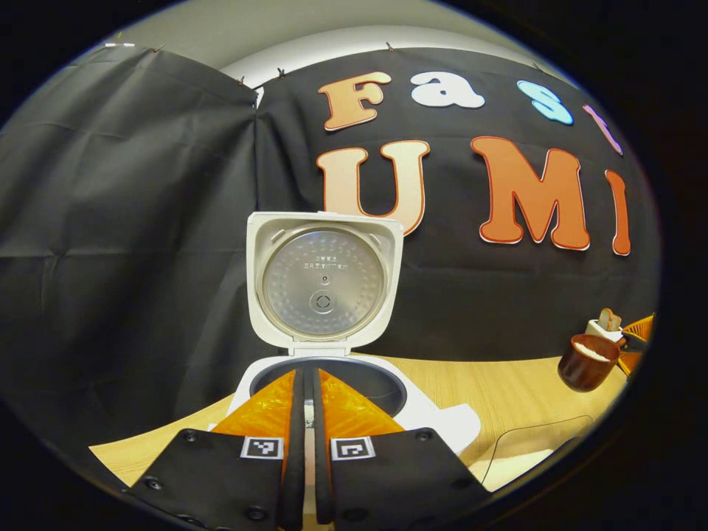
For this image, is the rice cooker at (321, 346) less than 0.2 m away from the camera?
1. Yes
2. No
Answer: 2
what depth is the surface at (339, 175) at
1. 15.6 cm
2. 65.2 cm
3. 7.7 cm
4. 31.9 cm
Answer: 2
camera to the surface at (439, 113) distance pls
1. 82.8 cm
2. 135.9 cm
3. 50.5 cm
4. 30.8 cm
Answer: 3
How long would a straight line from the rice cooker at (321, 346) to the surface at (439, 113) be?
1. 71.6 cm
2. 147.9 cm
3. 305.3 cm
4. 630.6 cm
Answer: 1
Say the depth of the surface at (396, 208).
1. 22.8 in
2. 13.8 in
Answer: 1
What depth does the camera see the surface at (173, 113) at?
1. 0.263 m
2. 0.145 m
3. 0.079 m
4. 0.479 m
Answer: 4
